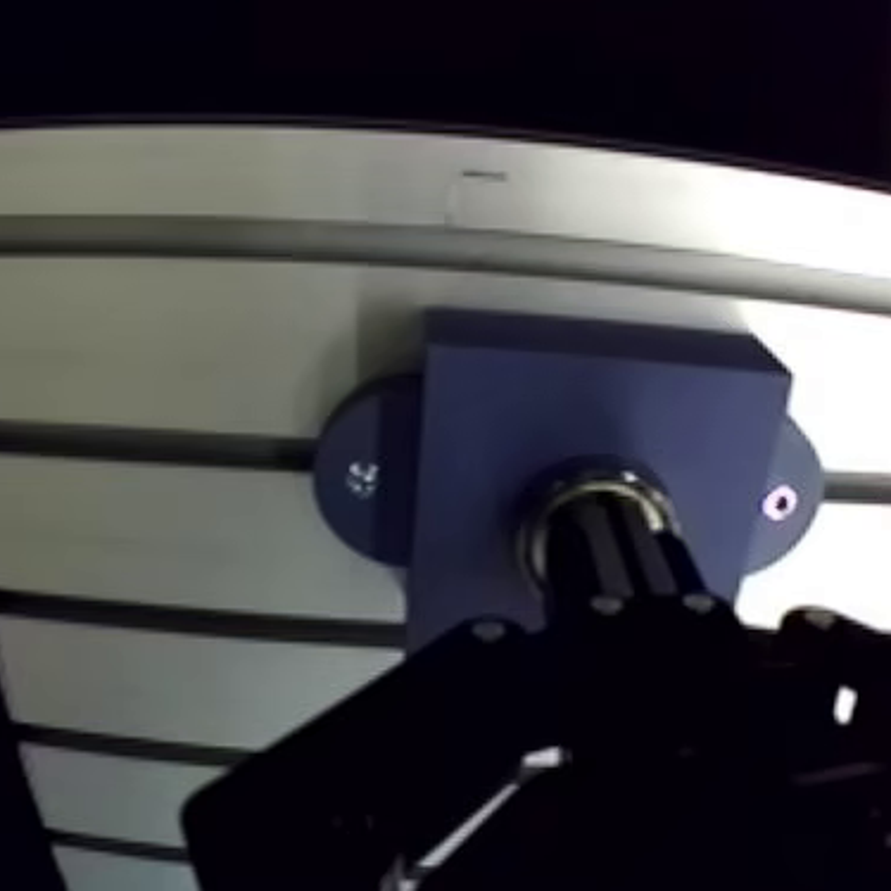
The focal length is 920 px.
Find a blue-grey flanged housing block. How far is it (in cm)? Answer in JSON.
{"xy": [599, 397], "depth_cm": 17.7}
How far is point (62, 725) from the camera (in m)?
0.244
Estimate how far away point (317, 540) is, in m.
0.217
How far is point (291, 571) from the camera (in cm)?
22.1
